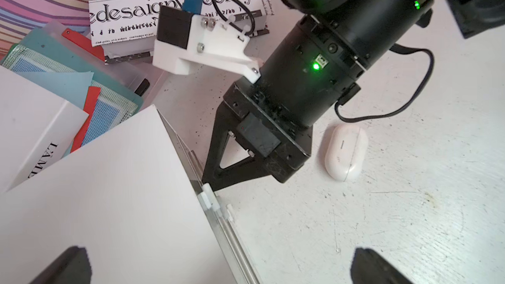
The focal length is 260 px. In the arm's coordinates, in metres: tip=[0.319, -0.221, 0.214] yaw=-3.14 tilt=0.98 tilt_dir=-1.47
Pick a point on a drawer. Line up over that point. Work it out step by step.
Drawer: at (102, 229)
Going straight down, the gripper lands at: (260, 267)
Offset right in the image ≈ -0.095 m
Offset up in the image ≈ 0.019 m
Image right, in the arm's axes = (cos(yaw), sin(yaw)) = (cos(-3.14), sin(-3.14)) = (-1.000, -0.002)
Image up, in the arm's axes = (-sin(yaw), cos(yaw)) = (0.002, -1.000)
Move = offset right × image right + offset up × image up = -0.095 × (-1.000, -0.002) + 0.019 × (0.002, -1.000) = (0.095, -0.019) m
New position = tip + move = (0.319, -0.221) + (0.095, -0.019) = (0.414, -0.240) m
Length of the move = √(0.095² + (-0.019)²) = 0.097 m
Lined up before the move (within 0.02 m)? 0.097 ≥ 0.02, so no
